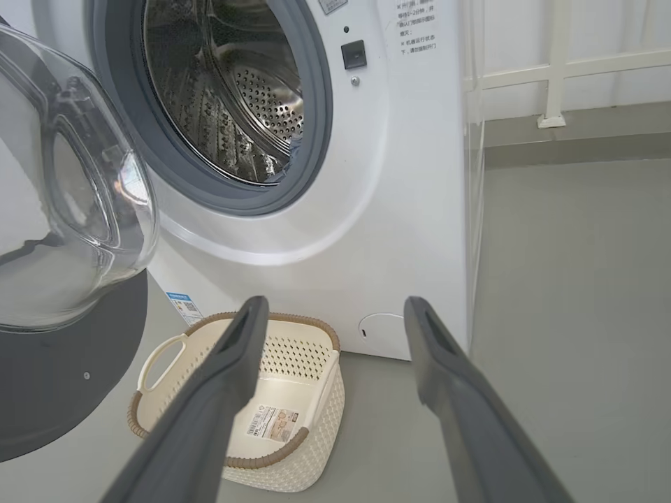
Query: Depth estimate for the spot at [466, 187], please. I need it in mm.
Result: Its depth is about 340 mm.
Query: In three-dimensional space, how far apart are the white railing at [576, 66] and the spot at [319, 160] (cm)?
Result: 87.8 cm
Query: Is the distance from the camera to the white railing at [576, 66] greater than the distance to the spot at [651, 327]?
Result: Yes
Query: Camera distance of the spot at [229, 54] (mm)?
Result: The depth is 663 mm.
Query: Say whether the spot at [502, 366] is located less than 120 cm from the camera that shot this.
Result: Yes
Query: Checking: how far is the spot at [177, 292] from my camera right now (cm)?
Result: About 66.5 cm.
